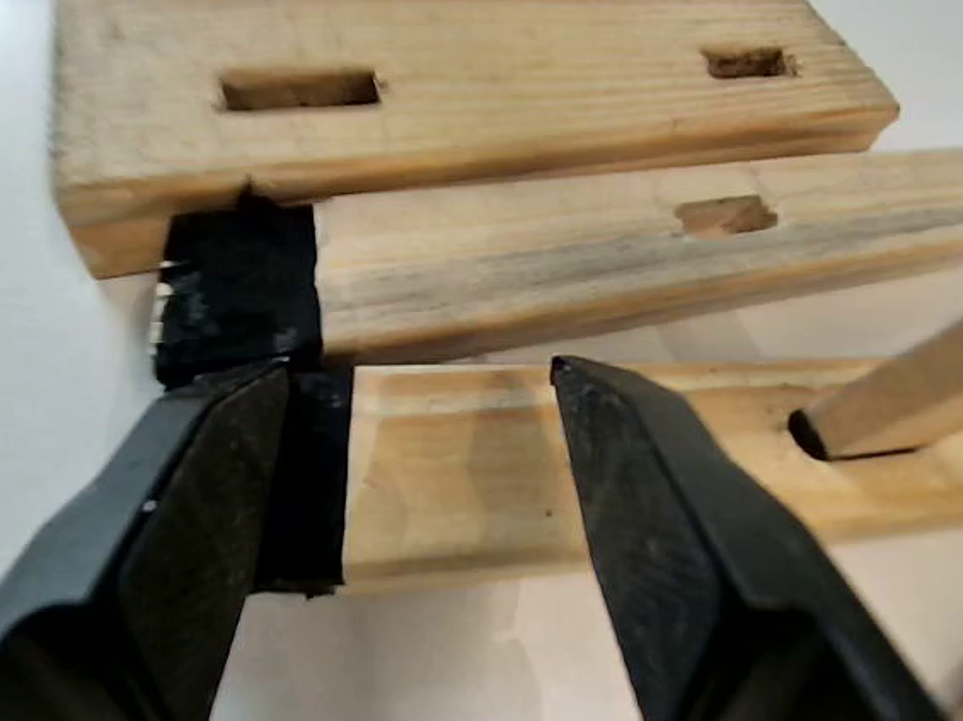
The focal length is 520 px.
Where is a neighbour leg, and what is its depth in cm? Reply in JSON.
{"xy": [587, 261], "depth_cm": 12.1}
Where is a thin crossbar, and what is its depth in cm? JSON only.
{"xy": [904, 399], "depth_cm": 9.7}
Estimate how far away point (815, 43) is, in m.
0.166
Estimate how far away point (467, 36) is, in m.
0.137
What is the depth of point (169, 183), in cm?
10.4
